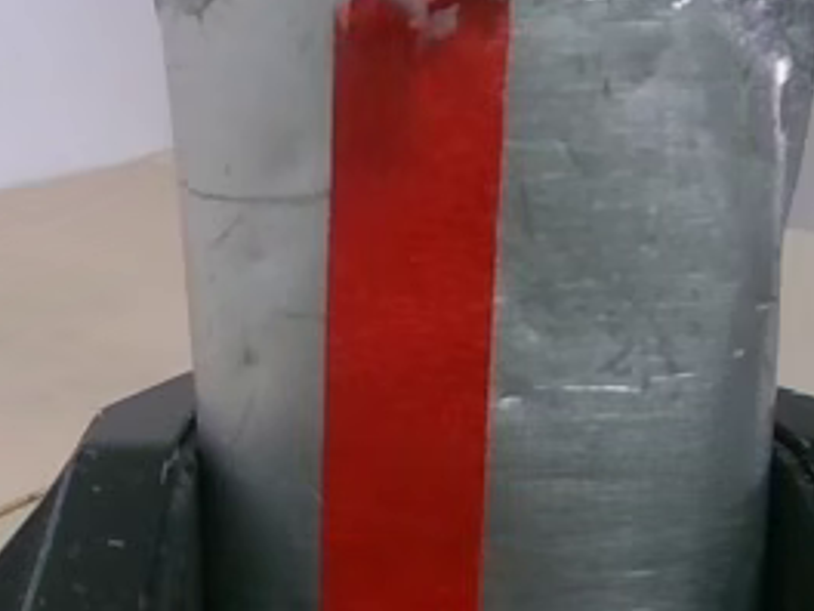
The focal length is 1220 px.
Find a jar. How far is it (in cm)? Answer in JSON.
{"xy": [476, 492], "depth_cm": 6.7}
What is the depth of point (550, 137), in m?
0.064
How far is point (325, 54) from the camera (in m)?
0.066
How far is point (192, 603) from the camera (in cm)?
7.8
